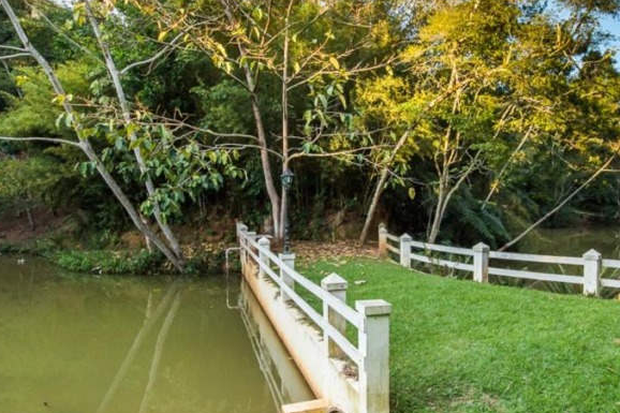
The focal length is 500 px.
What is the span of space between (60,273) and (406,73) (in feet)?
36.5

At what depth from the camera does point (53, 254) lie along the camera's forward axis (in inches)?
687

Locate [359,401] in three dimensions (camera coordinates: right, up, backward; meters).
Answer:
(0.38, -1.42, -3.55)

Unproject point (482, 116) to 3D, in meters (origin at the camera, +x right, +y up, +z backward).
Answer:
(3.67, 1.89, -10.27)

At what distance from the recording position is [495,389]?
144 inches

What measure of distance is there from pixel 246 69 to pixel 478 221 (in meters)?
8.51

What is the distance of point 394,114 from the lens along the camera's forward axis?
10.7 meters

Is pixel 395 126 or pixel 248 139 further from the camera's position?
pixel 248 139

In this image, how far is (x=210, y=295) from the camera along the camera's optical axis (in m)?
11.7

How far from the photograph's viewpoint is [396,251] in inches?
476

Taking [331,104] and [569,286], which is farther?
[331,104]

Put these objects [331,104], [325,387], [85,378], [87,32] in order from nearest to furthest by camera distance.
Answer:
[325,387] → [85,378] → [331,104] → [87,32]

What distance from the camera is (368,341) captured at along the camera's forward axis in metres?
3.38

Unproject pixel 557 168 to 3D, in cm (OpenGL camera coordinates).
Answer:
(1154, 174, -2211)

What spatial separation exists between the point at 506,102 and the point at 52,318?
1029 centimetres

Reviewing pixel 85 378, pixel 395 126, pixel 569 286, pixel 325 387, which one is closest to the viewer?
pixel 325 387

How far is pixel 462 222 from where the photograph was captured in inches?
613

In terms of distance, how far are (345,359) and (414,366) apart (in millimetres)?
634

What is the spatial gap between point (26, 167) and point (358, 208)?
984 cm

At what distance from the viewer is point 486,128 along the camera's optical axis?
10971 millimetres

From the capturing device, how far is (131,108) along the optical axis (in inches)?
449

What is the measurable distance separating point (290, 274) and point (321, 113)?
2599 mm

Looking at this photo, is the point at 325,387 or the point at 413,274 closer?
the point at 325,387
